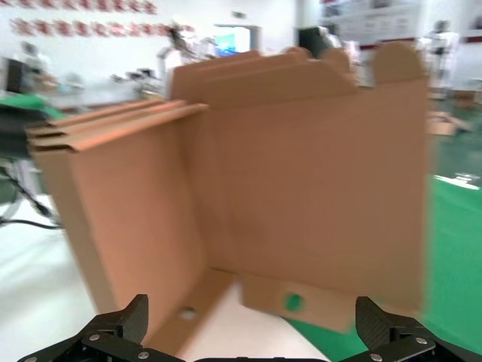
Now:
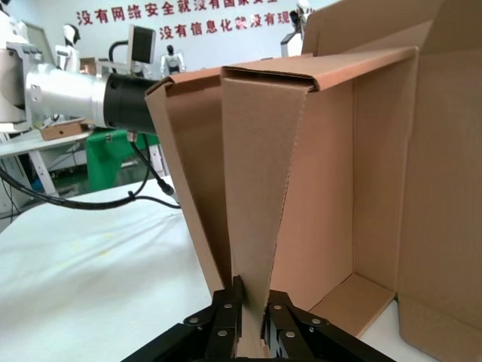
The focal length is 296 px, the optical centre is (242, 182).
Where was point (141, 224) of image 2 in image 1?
[10, 248]
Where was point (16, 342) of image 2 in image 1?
out of view
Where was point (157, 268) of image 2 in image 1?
[36, 288]
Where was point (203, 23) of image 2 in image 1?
[68, 22]
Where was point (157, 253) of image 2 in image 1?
[34, 274]
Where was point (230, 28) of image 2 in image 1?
[101, 32]
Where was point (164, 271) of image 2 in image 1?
[44, 290]
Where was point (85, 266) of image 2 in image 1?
out of view
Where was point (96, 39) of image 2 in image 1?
out of view
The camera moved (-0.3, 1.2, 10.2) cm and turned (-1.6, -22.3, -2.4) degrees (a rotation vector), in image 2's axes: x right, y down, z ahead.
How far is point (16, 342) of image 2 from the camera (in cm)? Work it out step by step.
In image 1: out of view, so can't triangulate
Estimated depth ≈ 33.2 cm
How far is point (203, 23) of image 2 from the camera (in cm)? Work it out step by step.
In image 1: (68, 22)
Lens distortion: small
Without the rotation = (68, 22) rotated by (1.6, 22.3, 2.4) degrees = (204, 28)
Shift in y = 28 − 23 = 5 px, too small to triangulate
Estimated depth ≈ 341.2 cm
